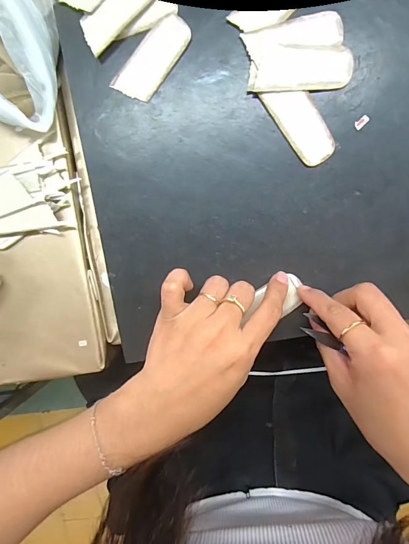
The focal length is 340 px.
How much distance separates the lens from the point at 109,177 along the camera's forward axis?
292 millimetres

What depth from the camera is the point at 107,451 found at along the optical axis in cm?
23.5

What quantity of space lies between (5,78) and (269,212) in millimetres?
245

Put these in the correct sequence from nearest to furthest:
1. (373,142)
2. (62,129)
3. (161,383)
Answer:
1. (161,383)
2. (373,142)
3. (62,129)

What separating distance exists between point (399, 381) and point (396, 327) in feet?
0.11

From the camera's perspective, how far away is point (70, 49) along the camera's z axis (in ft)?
0.91

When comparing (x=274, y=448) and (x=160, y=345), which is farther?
(x=274, y=448)

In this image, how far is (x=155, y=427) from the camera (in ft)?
0.77

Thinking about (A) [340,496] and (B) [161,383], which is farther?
(A) [340,496]

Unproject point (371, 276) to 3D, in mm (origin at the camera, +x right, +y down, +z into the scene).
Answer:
(135, 3, 279)

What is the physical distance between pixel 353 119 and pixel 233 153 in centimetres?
9.5

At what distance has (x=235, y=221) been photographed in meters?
0.29

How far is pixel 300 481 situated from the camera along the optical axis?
32.1 centimetres

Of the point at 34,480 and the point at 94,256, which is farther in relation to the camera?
the point at 94,256

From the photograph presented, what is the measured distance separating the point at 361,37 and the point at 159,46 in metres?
0.15

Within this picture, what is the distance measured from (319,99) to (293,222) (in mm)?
96

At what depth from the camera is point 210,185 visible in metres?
0.28

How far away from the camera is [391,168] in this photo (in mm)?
269

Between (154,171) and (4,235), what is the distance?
0.511 ft

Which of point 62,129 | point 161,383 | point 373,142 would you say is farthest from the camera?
point 62,129

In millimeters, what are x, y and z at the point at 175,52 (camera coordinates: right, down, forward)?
(-23, -174, 273)

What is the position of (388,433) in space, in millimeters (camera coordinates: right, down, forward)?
(118, 104, 221)

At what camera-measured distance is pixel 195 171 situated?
0.28m
